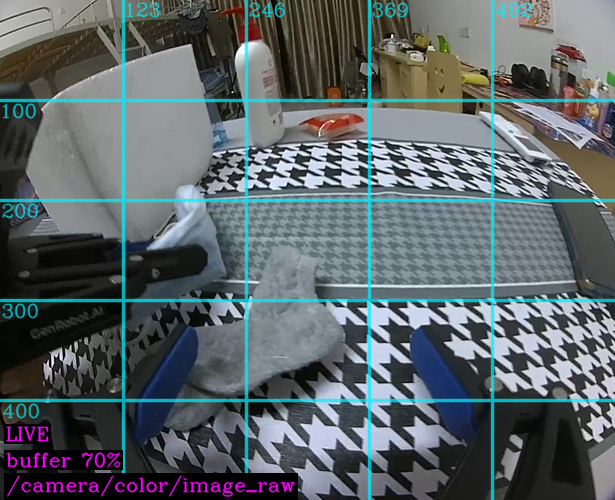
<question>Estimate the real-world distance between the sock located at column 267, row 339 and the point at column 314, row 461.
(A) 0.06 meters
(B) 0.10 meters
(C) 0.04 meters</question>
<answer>(A)</answer>
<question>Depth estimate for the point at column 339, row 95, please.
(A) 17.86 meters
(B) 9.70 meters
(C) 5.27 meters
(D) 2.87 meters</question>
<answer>(D)</answer>
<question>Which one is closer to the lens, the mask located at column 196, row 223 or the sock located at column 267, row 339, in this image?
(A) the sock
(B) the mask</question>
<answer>(A)</answer>
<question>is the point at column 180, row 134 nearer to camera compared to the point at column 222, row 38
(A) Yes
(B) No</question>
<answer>(A)</answer>
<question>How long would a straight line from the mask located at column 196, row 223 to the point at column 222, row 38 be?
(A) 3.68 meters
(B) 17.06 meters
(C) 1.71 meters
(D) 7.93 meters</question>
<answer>(A)</answer>
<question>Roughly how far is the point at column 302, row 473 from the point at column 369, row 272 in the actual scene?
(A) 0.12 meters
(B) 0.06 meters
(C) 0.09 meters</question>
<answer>(A)</answer>
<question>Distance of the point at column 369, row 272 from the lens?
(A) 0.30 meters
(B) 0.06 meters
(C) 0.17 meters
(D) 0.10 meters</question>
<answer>(C)</answer>
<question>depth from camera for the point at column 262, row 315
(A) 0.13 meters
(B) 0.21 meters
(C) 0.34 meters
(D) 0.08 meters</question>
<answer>(A)</answer>
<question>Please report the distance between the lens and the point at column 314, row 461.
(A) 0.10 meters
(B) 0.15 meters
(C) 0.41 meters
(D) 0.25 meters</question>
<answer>(A)</answer>
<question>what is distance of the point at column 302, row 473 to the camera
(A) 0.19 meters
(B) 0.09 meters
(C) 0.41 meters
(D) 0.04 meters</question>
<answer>(B)</answer>
